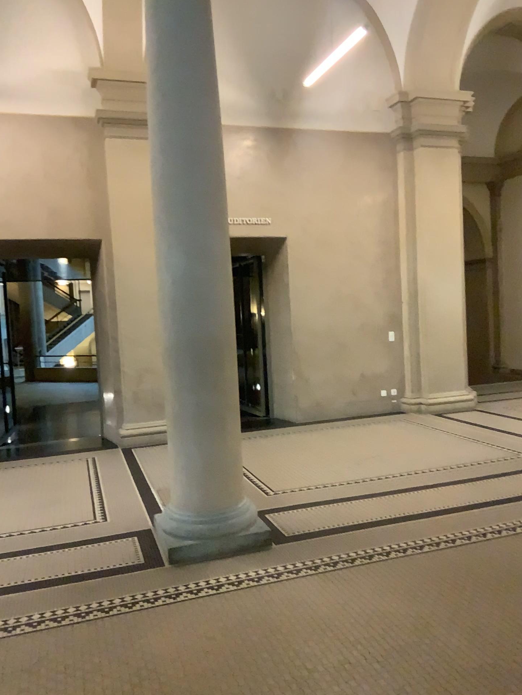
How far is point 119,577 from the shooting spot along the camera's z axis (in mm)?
3552

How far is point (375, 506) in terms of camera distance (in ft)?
14.7

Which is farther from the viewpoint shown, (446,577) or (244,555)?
(244,555)

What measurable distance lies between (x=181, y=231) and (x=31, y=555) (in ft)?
7.87

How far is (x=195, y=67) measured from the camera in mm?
3854

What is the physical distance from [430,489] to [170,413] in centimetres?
219

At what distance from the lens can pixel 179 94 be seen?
12.5 ft

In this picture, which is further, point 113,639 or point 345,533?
point 345,533

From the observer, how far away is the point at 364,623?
2.90m

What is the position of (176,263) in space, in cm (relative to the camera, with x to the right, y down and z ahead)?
(-56, -56, 385)

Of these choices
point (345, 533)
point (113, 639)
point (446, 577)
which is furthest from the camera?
point (345, 533)

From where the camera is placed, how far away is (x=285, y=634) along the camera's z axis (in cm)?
284

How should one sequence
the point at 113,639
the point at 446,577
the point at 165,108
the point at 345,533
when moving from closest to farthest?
the point at 113,639 → the point at 446,577 → the point at 165,108 → the point at 345,533

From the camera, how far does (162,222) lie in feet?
12.4

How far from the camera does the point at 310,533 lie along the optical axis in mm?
4082

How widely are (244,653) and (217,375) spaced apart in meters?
1.79

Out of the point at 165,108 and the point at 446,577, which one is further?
the point at 165,108

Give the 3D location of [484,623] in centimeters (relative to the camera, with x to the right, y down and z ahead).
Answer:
(109, 134, 284)

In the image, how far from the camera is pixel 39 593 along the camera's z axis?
3.38 metres

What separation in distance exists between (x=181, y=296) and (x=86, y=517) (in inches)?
81.3

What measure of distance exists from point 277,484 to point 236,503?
0.88m

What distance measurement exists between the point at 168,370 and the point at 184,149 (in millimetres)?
1478

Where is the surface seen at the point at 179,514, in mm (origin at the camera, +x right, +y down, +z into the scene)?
(-561, 1144, 3992)
